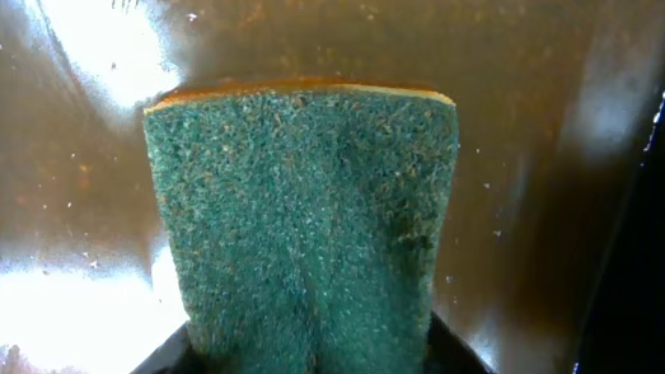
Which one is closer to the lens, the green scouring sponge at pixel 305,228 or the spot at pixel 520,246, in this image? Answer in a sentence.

From the camera's viewpoint, the closer of the green scouring sponge at pixel 305,228 and the spot at pixel 520,246 is the green scouring sponge at pixel 305,228.

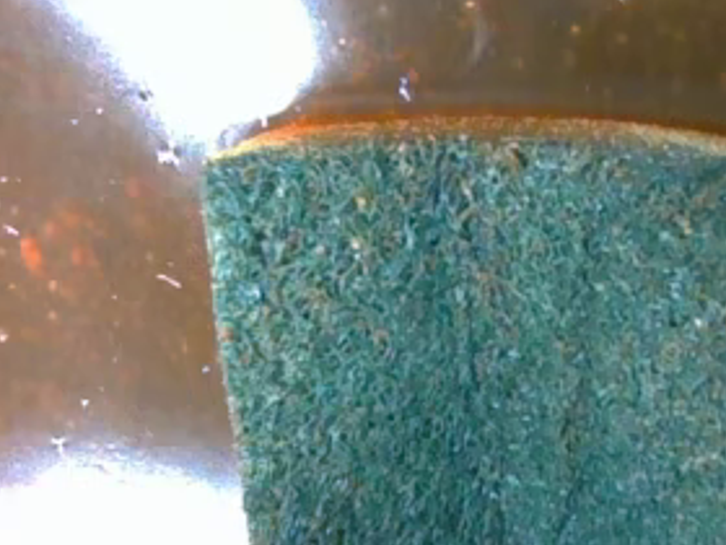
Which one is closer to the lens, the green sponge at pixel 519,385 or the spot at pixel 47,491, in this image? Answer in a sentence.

From the camera's viewpoint, the closer of the green sponge at pixel 519,385 and the spot at pixel 47,491 is the green sponge at pixel 519,385.

